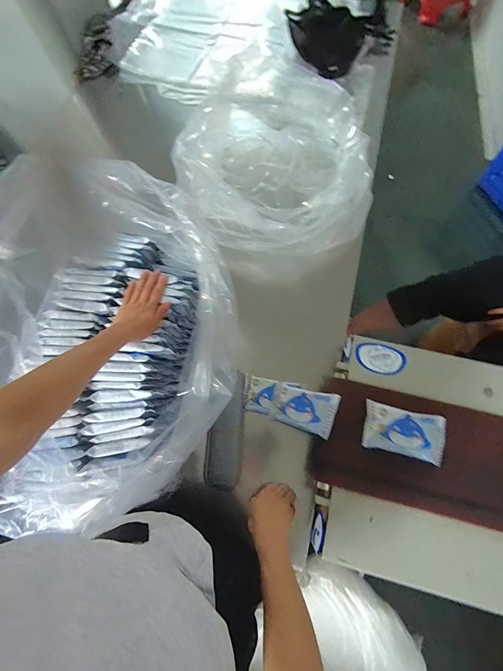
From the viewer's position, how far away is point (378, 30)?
1065 mm

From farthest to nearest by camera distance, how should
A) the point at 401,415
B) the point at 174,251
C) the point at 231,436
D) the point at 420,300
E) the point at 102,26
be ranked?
the point at 102,26, the point at 420,300, the point at 174,251, the point at 231,436, the point at 401,415

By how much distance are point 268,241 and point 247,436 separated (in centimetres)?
78.4

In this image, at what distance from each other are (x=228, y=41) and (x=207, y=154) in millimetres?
690

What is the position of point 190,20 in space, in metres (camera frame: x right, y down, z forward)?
(-0.245, -1.267, 1.159)

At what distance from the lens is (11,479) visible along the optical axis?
0.470 m

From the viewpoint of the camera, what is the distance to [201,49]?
1143 mm

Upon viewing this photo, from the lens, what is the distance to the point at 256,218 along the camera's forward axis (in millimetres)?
692

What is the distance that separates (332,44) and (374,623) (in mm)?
1736

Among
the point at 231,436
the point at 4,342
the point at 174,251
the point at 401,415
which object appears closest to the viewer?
the point at 4,342

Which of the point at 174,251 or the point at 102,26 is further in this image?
the point at 102,26

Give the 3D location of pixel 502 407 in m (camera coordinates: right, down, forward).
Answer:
(0.497, 0.142, 0.571)

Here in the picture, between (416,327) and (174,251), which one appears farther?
(416,327)

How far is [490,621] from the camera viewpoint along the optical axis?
104.6 centimetres

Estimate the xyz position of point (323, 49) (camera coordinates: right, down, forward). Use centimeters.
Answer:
(26.1, -103.4, 104.0)

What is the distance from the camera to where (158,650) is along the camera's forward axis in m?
0.182

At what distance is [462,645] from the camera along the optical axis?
103.2 centimetres

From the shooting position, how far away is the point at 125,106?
113.5cm

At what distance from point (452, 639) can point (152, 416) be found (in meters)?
1.399

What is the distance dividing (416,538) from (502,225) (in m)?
2.026

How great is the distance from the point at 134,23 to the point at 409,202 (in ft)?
5.559

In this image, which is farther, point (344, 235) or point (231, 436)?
point (344, 235)

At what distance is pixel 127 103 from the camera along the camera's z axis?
1127 mm
